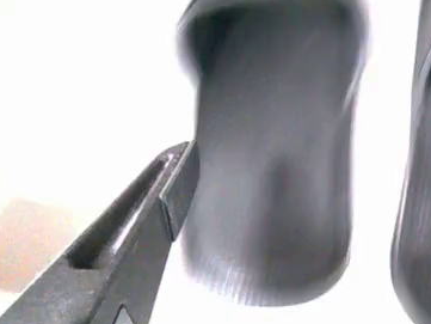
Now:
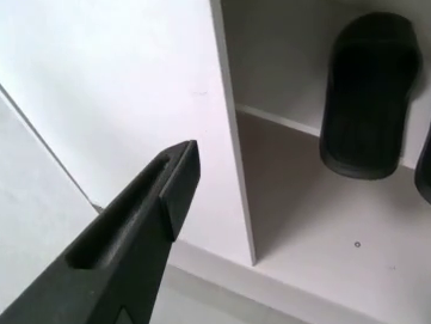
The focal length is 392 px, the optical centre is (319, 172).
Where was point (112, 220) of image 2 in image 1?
on the gripper
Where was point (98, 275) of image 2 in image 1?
on the gripper
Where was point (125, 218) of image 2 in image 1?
on the gripper
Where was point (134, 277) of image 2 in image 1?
on the gripper
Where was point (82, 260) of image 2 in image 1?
on the gripper
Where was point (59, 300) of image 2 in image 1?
on the gripper
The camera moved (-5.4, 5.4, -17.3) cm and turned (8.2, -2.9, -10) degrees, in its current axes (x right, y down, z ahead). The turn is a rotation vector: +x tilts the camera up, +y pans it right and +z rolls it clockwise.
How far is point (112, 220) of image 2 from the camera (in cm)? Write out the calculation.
Match in image 1: it moves with the camera, so can't triangulate
Depth ≈ 8.6 cm
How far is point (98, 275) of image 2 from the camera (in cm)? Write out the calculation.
Match in image 1: it moves with the camera, so can't triangulate
Depth ≈ 7.2 cm
